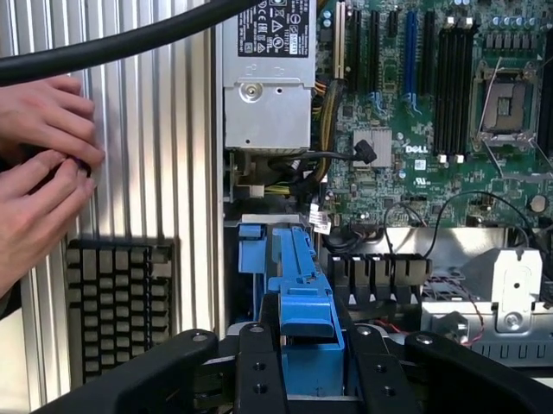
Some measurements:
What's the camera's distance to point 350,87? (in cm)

roughly 38.8 cm

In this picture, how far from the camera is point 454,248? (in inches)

roughly 16.9 in

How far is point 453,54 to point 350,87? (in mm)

roughly 123 mm

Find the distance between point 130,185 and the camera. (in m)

roughly 0.422 m

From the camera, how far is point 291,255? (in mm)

roughly 185 mm

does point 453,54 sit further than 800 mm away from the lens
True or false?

false

